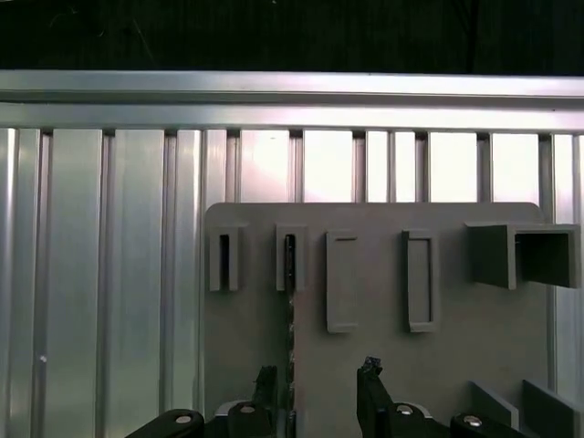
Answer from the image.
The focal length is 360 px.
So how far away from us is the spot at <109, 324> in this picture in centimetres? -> About 22.4 centimeters.
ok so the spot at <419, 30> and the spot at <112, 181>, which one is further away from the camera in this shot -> The spot at <419, 30>.
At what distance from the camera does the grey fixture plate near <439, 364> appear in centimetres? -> About 21.8 centimeters.
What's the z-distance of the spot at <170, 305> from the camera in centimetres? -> About 22.4 centimeters.
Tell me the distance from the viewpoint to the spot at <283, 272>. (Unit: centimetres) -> About 20.0 centimeters.
